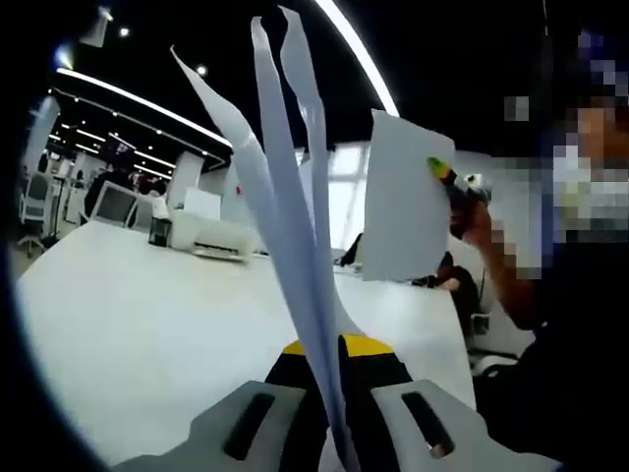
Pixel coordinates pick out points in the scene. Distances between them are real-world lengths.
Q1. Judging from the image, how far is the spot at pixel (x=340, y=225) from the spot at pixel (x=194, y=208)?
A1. about 93.4 in

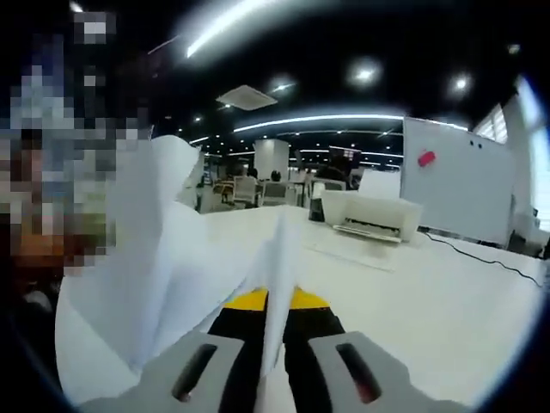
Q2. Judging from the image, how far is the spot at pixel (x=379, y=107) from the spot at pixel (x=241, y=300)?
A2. about 171.7 in

